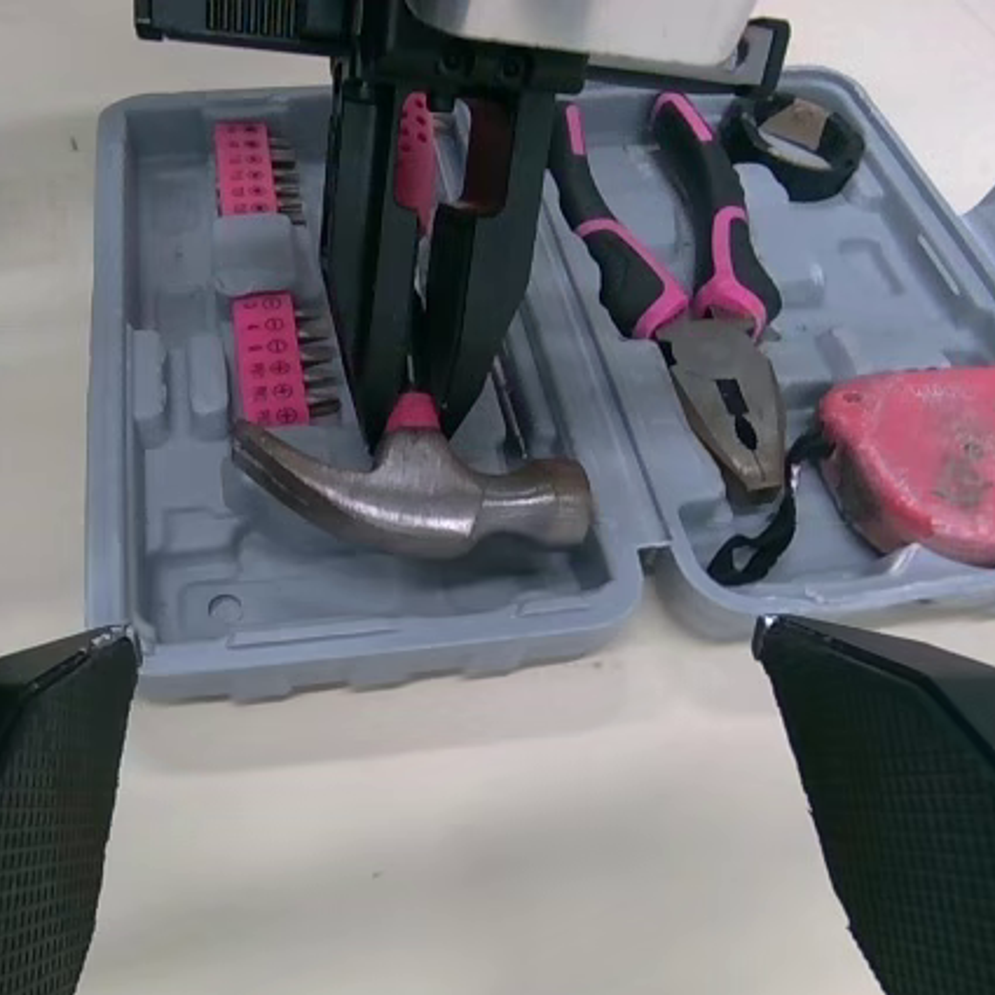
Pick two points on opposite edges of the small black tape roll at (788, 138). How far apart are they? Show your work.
Physical size ≈ 4.3 cm
Edge pixels: (737, 104), (848, 178)
Size in the image = √((848 - 737)² + (178 - 104)²) = 133 px
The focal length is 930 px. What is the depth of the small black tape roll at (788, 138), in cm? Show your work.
Depth = focal length · physical size / size in the image = 930 · 4.3 / 133 = 30.1 cm
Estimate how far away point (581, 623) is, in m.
0.193
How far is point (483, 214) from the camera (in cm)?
17.2
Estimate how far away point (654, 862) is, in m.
0.185
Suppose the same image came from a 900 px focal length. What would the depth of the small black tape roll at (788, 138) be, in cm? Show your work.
Depth = focal length · physical size / size in the image = 900 · 4.3 / 133 = 29.1 cm
